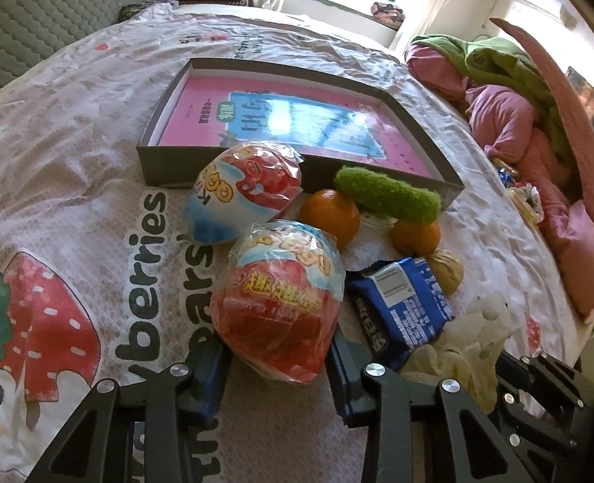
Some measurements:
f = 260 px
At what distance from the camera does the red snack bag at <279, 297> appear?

0.086 meters

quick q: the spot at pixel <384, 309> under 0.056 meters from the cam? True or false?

false

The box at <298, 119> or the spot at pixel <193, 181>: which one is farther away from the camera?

the box at <298, 119>

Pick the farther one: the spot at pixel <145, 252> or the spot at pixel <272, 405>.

the spot at pixel <145, 252>

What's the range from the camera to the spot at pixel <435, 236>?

0.173 meters

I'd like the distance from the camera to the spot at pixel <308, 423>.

0.103 meters

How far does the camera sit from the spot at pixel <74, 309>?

0.089 meters

